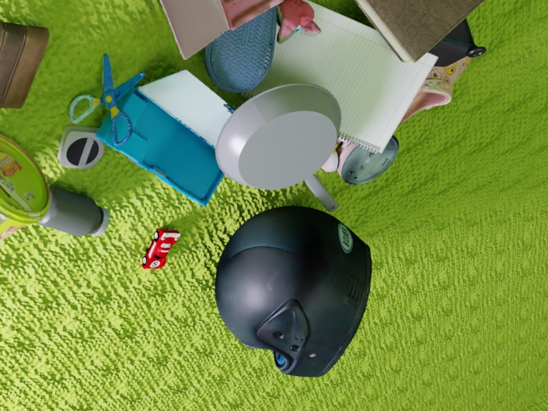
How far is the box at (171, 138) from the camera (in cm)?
106.0
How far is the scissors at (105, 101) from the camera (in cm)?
96.6
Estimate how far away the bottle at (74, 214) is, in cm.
105.3
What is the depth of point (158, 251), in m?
1.195
